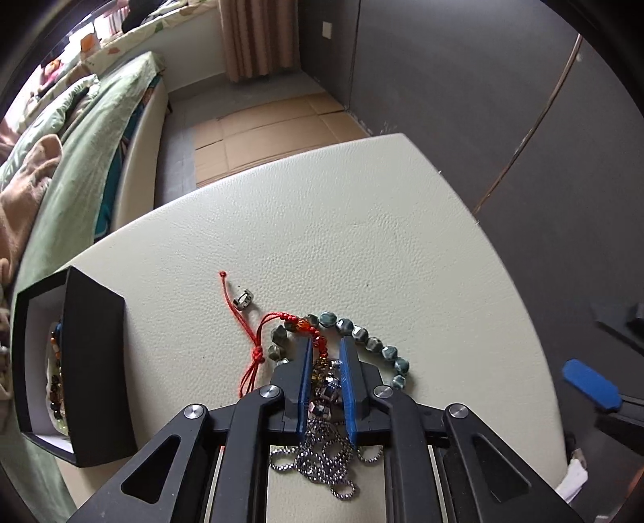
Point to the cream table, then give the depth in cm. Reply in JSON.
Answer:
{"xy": [362, 225], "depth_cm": 16.0}

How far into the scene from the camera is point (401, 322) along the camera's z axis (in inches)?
5.39

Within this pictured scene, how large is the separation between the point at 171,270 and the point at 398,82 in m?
0.785

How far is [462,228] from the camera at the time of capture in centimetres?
15.9

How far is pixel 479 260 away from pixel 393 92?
736 mm

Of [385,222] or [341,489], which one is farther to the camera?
[385,222]

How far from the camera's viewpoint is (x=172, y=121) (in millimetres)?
935

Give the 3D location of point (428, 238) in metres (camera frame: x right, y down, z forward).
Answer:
(0.070, -0.028, 0.156)

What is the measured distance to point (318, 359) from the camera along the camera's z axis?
123 mm

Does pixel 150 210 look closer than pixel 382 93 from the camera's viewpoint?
Yes

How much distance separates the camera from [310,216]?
0.534ft

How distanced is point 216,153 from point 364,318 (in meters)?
0.953

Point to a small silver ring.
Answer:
(243, 300)

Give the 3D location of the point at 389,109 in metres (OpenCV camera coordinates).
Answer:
(0.216, -0.565, 0.662)

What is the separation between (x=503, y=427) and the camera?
10.7cm

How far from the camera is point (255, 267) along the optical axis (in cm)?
14.9

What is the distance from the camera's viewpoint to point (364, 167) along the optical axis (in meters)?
0.180

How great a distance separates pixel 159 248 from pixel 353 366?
0.158m

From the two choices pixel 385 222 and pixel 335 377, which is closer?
pixel 335 377
